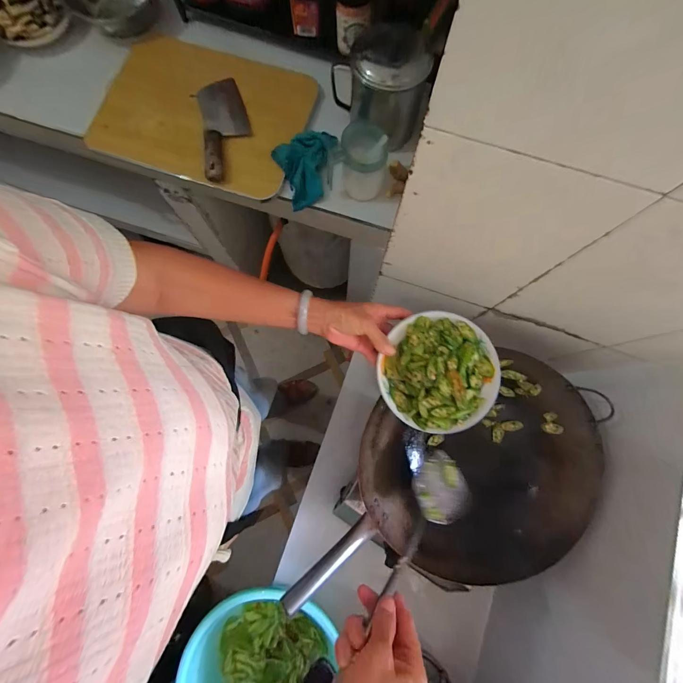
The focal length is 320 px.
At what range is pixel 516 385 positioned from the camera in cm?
59.1

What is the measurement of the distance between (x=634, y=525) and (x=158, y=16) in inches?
53.23

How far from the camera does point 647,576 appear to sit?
47.9 cm

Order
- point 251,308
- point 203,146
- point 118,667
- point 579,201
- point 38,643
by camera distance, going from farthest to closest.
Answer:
point 203,146
point 251,308
point 579,201
point 118,667
point 38,643

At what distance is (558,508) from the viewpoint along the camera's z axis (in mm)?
535

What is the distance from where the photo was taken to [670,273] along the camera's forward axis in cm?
32.7

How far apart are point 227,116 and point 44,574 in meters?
0.728

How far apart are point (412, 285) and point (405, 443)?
0.988ft

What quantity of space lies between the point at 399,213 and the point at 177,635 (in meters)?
1.344

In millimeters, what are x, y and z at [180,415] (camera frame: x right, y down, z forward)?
(-125, 58, 249)

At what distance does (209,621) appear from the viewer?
58.6 centimetres

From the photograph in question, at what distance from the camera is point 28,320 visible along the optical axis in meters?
0.184

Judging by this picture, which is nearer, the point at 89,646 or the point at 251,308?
the point at 89,646

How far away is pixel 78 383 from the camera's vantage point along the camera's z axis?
20.1cm

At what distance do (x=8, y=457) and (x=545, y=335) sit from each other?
0.674m

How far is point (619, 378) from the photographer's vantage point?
1.821 feet

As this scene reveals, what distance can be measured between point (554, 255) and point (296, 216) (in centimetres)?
46.4

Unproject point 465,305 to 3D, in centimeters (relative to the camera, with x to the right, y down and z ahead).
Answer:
(21.5, -6.3, 55.5)

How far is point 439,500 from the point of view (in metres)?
0.530

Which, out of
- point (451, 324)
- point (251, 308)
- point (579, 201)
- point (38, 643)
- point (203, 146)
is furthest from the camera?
point (203, 146)

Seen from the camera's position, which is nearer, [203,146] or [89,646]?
[89,646]

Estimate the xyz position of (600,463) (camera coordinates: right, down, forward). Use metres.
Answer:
(0.420, 0.197, 0.520)
